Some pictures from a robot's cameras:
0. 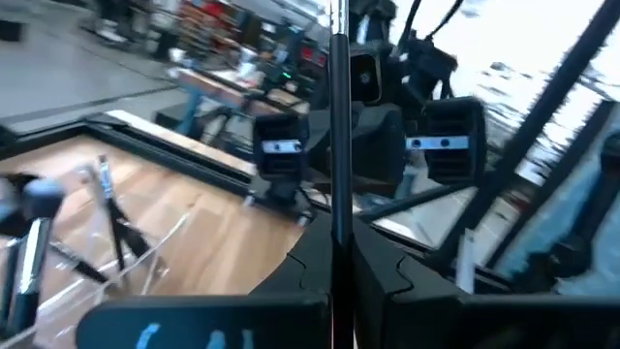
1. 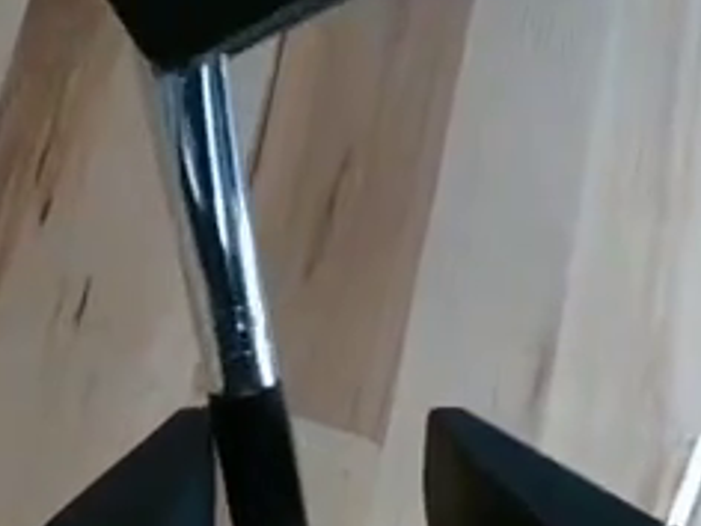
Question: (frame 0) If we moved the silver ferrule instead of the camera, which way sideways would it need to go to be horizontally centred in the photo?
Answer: right

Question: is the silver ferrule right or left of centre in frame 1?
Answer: left

